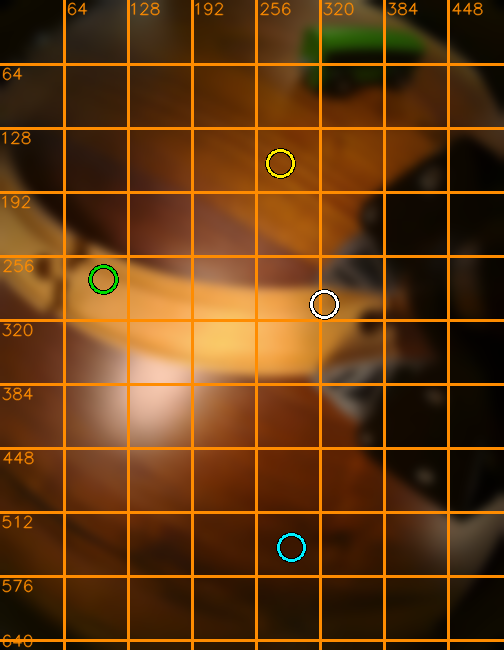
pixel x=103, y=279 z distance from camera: 11.2cm.
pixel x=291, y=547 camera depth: 12.8cm.
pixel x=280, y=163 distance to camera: 12.2cm.
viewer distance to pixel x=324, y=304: 11.7cm.
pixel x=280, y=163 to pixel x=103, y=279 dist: 10.6cm.
